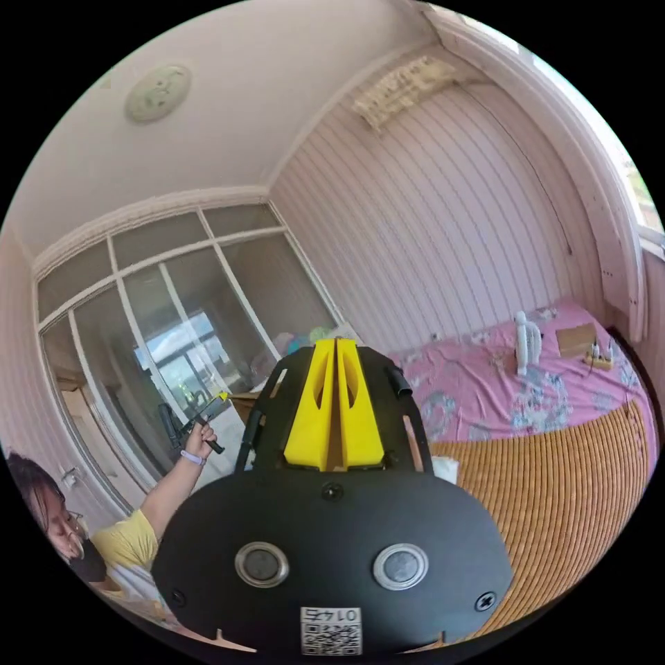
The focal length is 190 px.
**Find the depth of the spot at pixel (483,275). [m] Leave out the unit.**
1.20

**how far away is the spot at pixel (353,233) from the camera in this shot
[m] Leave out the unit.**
1.67

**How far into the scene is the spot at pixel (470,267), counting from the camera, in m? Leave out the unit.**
1.23

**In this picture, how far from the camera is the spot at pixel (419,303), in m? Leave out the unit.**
1.63

